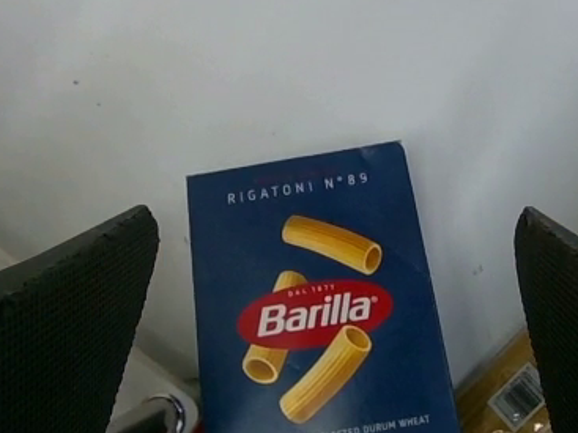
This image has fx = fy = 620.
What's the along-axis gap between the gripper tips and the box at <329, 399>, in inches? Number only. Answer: 1.0
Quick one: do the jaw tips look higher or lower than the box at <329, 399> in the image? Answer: higher
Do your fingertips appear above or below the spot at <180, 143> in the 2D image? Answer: below
